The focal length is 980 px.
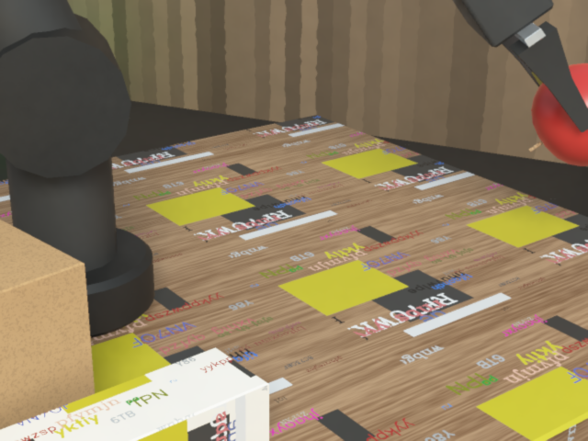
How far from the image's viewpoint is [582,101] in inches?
24.69

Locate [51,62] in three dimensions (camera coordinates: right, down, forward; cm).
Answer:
(-12.9, -8.5, 52.5)

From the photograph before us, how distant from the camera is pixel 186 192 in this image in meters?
0.813

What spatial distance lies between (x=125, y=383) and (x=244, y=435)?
0.063 meters

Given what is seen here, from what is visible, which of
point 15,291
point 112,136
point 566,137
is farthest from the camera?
point 566,137

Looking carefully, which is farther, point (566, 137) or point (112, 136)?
point (566, 137)

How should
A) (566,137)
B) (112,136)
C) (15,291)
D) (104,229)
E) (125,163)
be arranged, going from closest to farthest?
1. (15,291)
2. (112,136)
3. (104,229)
4. (566,137)
5. (125,163)

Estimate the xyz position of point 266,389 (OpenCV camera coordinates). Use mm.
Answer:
(-13, 82, 476)

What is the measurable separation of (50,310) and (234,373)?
95 millimetres

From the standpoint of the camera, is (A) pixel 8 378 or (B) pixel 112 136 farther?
(B) pixel 112 136

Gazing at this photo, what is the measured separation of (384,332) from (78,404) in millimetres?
210

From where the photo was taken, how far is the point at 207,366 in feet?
1.607

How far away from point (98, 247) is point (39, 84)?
4.37 inches

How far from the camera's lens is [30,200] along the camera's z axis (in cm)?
57.0

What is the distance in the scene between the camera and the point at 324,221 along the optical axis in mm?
757

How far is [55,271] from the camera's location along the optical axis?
45.2 cm

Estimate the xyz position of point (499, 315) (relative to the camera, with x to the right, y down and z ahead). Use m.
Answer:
(0.129, 0.060, 0.618)

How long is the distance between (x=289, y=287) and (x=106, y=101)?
0.611 feet

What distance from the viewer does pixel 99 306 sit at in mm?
578

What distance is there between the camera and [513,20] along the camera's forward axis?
0.606m

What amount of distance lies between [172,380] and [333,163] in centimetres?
43.8

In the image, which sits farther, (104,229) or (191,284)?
(191,284)

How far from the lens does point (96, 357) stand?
56.6 centimetres
